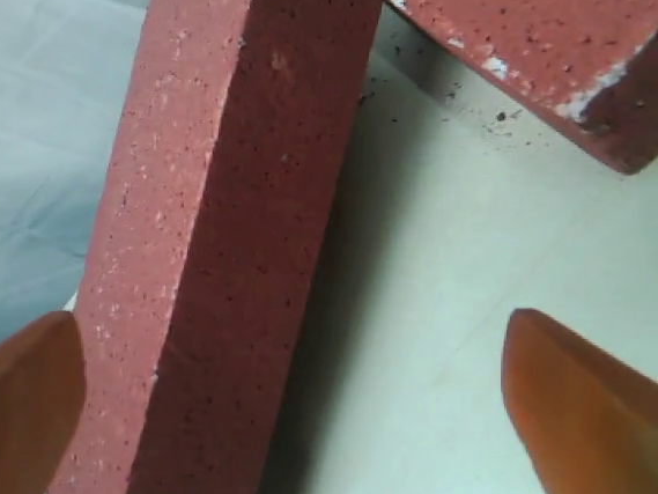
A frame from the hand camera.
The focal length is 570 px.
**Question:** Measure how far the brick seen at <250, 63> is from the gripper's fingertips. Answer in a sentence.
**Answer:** Measured at the fingertips, my distance to the brick seen at <250, 63> is 95 millimetres.

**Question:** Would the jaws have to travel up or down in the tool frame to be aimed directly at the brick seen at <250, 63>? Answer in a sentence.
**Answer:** To aim directly at the brick seen at <250, 63>, the end effector must shift, in its own frame, up.

